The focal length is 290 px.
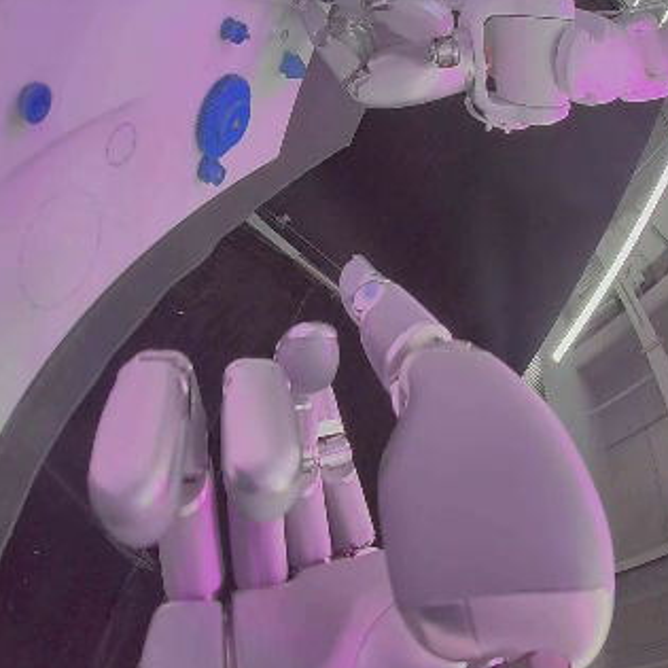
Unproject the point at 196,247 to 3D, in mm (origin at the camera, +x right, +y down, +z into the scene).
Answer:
(-160, -83, 313)

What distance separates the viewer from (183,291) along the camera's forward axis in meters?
0.725

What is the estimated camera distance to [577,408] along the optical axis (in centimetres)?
175.6

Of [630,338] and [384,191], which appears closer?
[384,191]

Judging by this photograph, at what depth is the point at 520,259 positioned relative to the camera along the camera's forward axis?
3.297ft

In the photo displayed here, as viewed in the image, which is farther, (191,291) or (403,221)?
(403,221)

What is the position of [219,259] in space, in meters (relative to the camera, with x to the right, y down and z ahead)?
(-0.332, -0.176, 0.798)

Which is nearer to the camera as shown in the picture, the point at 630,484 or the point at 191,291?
the point at 191,291

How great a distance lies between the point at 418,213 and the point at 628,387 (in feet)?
7.777

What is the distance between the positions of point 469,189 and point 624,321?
223.3 centimetres

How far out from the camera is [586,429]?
1704 millimetres

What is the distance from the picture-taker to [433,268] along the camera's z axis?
110.1 cm

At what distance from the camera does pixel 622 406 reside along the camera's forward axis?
1621 mm

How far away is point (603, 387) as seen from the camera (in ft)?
5.895

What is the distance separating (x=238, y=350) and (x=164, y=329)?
0.209 metres

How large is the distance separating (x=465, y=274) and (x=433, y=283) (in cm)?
13.6

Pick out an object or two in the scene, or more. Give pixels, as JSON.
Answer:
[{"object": "board", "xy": [9, 238]}]

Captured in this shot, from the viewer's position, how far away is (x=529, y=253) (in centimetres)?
98.5
